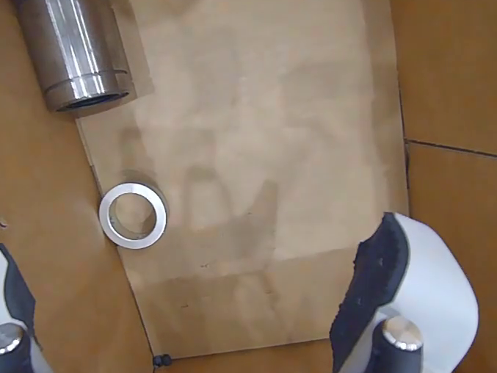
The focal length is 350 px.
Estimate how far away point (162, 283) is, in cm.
27.7
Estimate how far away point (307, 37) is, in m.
0.211
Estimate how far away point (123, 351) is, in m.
0.242
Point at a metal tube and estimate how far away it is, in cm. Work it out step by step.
Pixel: (72, 36)
Edge pixels: (28, 51), (117, 22)
Apparent span = √((117 − 28)² + (51 − 22)²) = 94 px
True span ≈ 5.3 cm
Depth = focal length × true span / apparent span = 350 × 5.3 / 94 = 19.7 cm
